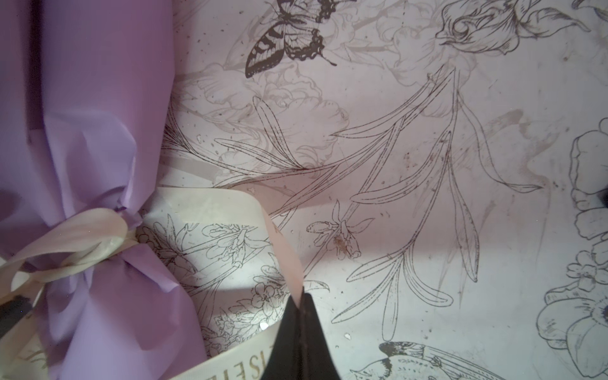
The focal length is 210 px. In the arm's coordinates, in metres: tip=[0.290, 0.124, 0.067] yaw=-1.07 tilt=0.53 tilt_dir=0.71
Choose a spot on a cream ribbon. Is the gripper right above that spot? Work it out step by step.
Cream ribbon: at (93, 235)
Going straight down, the gripper lands at: (306, 265)
Offset right in the image ≈ -0.116 m
Offset up in the image ≈ 0.025 m
Image right, in the arm's axes = (cos(yaw), sin(yaw)) = (cos(-1.07), sin(-1.07)) = (0.480, -0.877)
Image up, in the arm's axes = (-sin(yaw), cos(yaw)) = (0.877, 0.480)
Move = offset right · image right + offset up · image up = -0.116 · (0.480, -0.877) + 0.025 · (0.877, 0.480) = (-0.034, 0.114) m
New position = tip + move = (0.290, 0.124) + (-0.034, 0.114) = (0.256, 0.238) m
Distance to move = √((-0.034)² + 0.114²) = 0.119 m
Lined up (within 0.02 m)? 0.119 ≥ 0.02, so no
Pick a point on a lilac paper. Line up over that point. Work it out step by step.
Lilac paper: at (119, 329)
Going straight down, the gripper lands at: (306, 265)
Offset right in the image ≈ -0.097 m
Offset up in the image ≈ -0.020 m
Image right, in the arm's axes = (cos(yaw), sin(yaw)) = (cos(-1.07), sin(-1.07)) = (0.480, -0.877)
Image up, in the arm's axes = (-sin(yaw), cos(yaw)) = (0.877, 0.480)
Move = offset right · image right + offset up · image up = -0.097 · (0.480, -0.877) + (-0.020) · (0.877, 0.480) = (-0.064, 0.075) m
New position = tip + move = (0.290, 0.124) + (-0.064, 0.075) = (0.226, 0.199) m
Distance to move = √((-0.064)² + 0.075²) = 0.099 m
Lined up before the move (within 0.02 m)? 0.099 ≥ 0.02, so no
